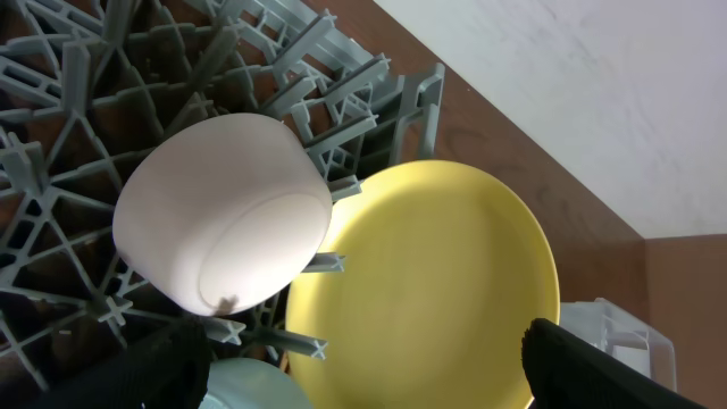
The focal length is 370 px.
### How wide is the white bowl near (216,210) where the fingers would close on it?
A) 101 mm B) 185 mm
A

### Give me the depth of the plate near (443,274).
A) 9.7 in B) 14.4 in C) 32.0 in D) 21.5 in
A

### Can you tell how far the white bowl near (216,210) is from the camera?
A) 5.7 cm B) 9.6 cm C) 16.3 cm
C

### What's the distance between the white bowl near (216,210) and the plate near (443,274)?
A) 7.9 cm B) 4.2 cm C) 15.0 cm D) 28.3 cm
C

